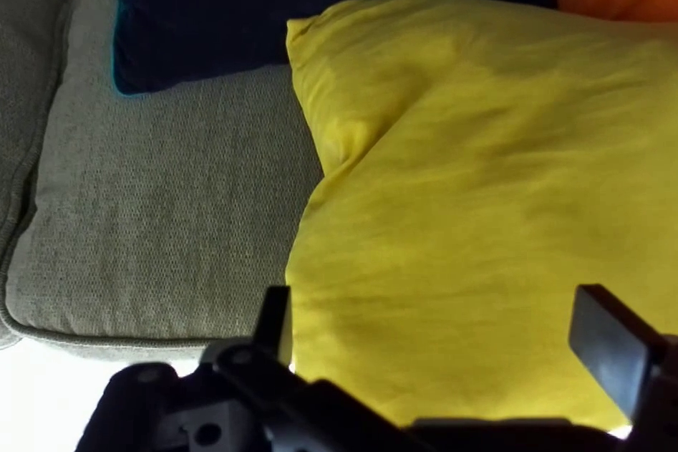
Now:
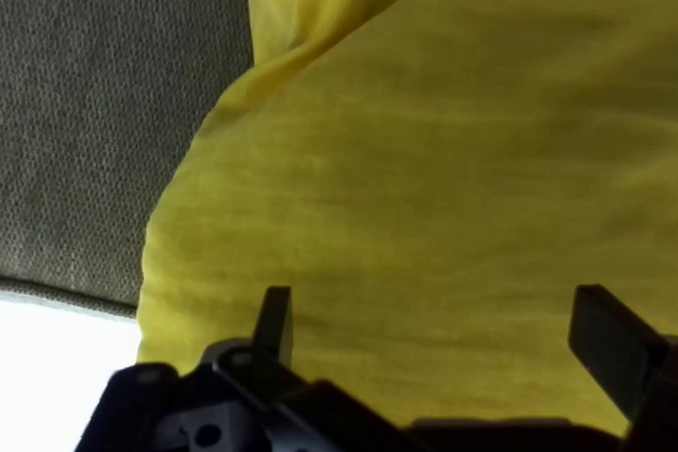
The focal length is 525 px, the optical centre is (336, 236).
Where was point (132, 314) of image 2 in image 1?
hidden
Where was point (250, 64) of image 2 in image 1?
[322, 175]
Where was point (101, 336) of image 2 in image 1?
hidden
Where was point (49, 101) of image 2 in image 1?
[211, 224]
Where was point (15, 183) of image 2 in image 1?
[199, 277]
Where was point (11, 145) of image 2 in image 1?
[194, 254]
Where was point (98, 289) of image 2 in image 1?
hidden
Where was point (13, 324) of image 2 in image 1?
hidden
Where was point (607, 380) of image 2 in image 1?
on the gripper
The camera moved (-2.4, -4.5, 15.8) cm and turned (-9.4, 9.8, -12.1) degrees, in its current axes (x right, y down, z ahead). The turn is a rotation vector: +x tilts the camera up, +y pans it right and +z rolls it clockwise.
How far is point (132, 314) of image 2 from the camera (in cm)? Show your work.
In image 1: hidden, so can't triangulate
Depth by eye ≈ 32.7 cm
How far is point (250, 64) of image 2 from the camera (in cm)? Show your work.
In image 1: (322, 175)
Lens distortion: small
With the camera's turn undone = (322, 175) rotated by (9.4, -9.8, 12.1) degrees = (253, 72)
Disparity in y = 72 − 64 = 8 px, too small to triangulate
Depth by eye ≈ 30.5 cm
